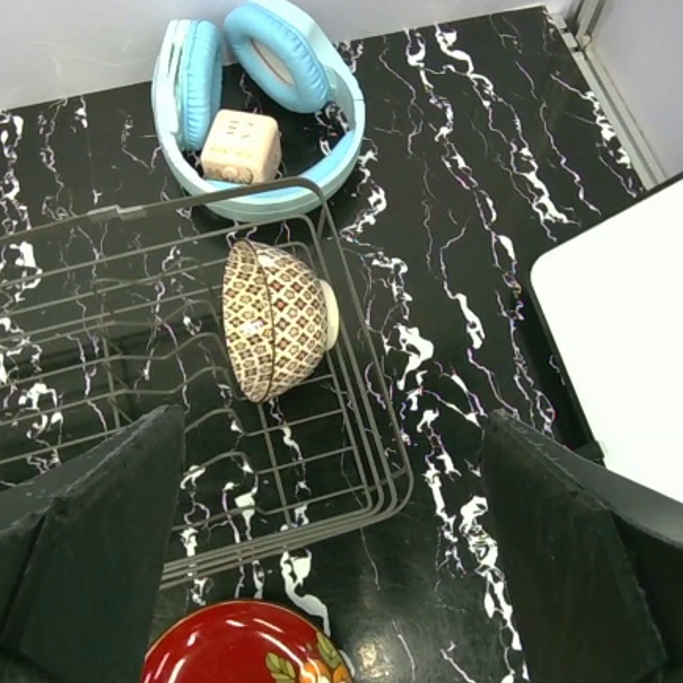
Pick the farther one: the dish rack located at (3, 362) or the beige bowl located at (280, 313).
The dish rack.
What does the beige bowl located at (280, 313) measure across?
About 7.8 cm.
